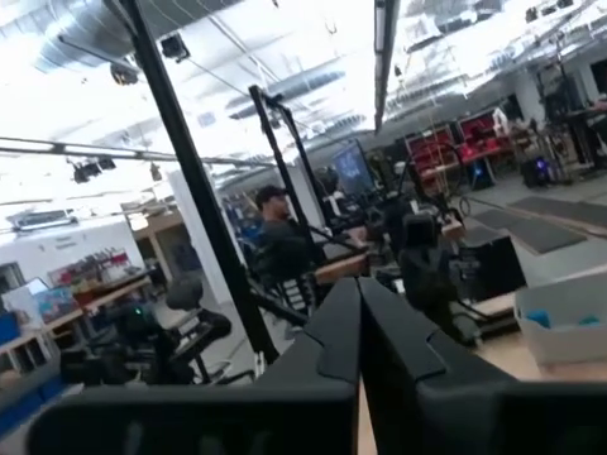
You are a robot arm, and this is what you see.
how far the surface at (594, 330) from the surface at (15, 312)
Reply in plain English.
3.3 m
Range to the surface at (382, 119)? Reply in plain English.
5.2 m from the camera.
The surface at (594, 330) vs the surface at (15, 312): is the first one nearer the camera?
yep
Who's closer to the camera, the surface at (273, 196) or the surface at (229, 135)? Reply in plain English.
I'd say the surface at (273, 196).
